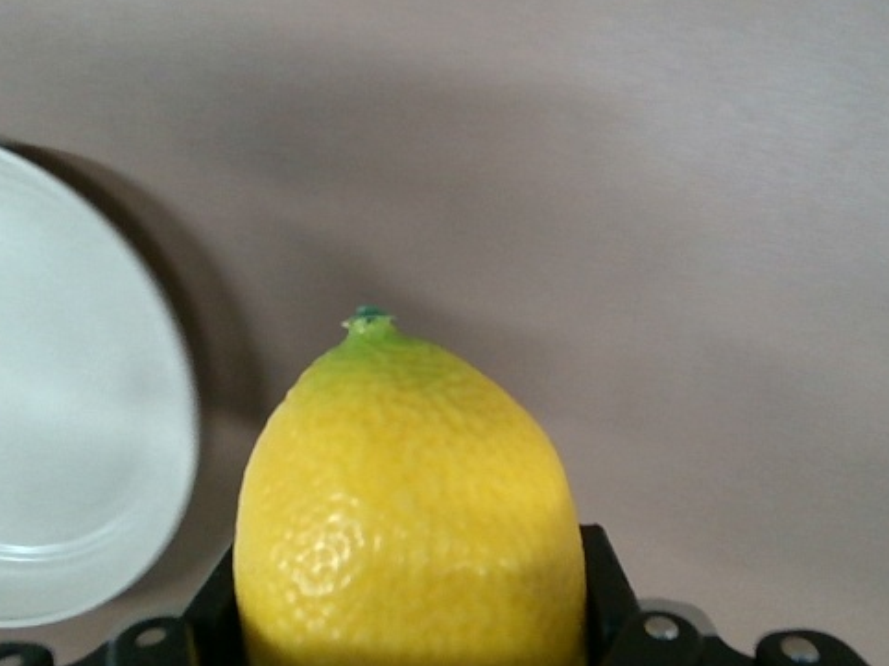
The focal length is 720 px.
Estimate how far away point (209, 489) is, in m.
0.289
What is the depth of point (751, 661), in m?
0.110
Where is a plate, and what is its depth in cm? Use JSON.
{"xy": [37, 419], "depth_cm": 27.8}
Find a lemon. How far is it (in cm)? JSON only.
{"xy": [412, 570], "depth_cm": 11.1}
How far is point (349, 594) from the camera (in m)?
0.110
